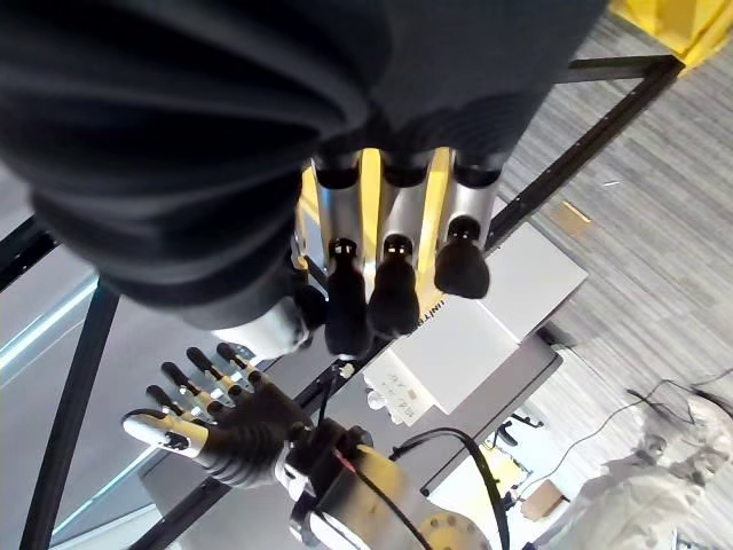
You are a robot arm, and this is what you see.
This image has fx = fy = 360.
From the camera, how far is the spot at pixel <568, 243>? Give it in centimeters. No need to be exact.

119cm.

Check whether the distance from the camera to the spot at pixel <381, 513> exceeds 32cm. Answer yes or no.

No.

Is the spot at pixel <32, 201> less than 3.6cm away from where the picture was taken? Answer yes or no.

No.

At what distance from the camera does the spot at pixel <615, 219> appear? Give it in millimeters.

1011mm.

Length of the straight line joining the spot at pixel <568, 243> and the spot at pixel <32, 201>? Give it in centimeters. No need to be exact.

138cm.

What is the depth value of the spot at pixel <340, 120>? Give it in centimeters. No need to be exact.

6cm.

